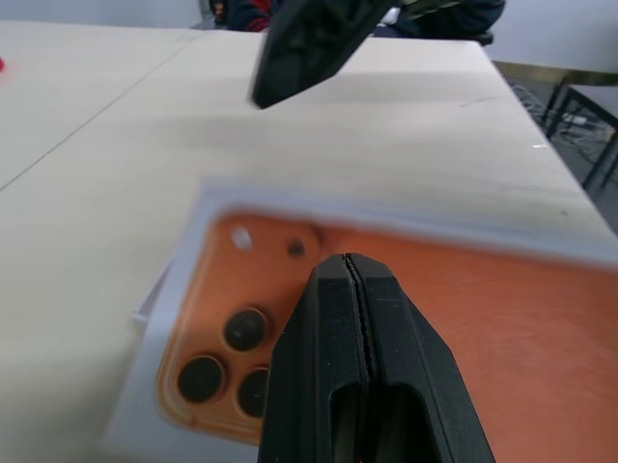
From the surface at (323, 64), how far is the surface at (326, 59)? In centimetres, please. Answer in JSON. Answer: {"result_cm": 0.2}
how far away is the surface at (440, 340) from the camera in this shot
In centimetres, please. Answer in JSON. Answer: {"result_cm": 6.4}
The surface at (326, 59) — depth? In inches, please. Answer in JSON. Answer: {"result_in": 5.4}
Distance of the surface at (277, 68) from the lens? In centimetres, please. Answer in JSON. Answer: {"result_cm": 13.5}
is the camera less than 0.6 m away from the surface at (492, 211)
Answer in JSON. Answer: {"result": true}
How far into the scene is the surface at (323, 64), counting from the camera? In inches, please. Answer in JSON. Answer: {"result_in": 5.4}
